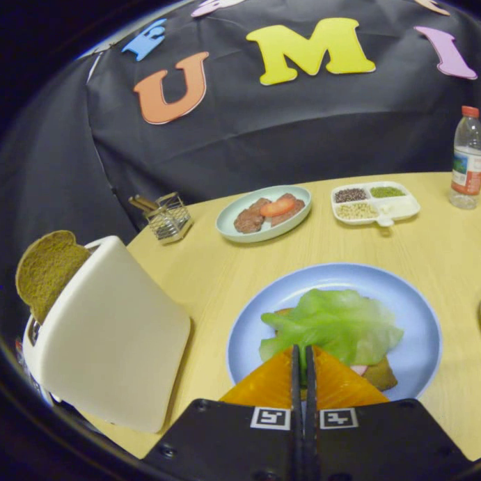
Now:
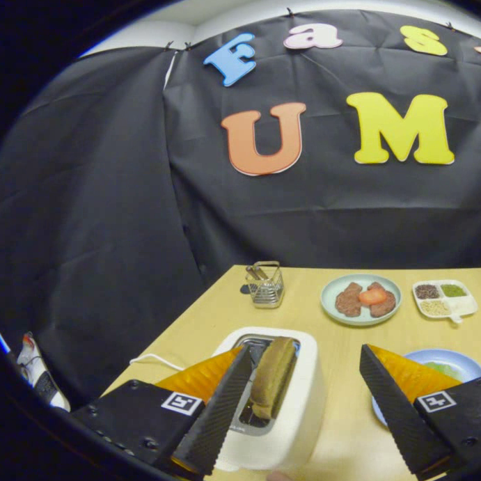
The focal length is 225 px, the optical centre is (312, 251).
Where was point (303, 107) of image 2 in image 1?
[205, 54]
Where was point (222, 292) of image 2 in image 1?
[141, 239]
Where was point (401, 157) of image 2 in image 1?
[312, 71]
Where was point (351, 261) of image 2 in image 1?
[273, 181]
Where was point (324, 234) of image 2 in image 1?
[240, 162]
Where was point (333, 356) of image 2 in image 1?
[216, 285]
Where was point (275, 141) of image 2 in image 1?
[181, 88]
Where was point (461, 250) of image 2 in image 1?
[405, 160]
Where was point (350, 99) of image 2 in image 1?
[250, 35]
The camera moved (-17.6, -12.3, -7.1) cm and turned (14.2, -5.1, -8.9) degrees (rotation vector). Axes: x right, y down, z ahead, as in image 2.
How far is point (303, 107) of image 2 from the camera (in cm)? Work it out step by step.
Same point in image 1: (205, 54)
Lens distortion: too large to triangulate
Depth by eye: about 64.2 cm
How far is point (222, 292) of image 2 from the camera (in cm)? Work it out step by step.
Same point in image 1: (141, 239)
Lens distortion: too large to triangulate
Depth by eye: about 63.9 cm
